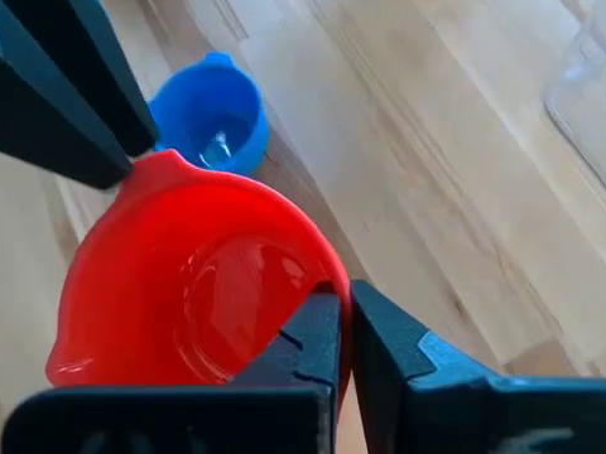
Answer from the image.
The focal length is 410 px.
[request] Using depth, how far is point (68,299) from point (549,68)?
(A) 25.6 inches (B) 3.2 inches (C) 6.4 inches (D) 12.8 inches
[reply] (D) 12.8 inches
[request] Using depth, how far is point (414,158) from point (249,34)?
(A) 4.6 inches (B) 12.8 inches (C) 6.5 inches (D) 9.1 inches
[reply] (C) 6.5 inches
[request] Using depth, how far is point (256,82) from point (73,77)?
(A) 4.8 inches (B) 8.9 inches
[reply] (B) 8.9 inches
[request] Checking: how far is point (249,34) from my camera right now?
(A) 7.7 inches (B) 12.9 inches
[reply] (B) 12.9 inches
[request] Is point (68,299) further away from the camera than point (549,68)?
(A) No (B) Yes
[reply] (A) No
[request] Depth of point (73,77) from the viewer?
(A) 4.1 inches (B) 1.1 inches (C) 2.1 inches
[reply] (A) 4.1 inches
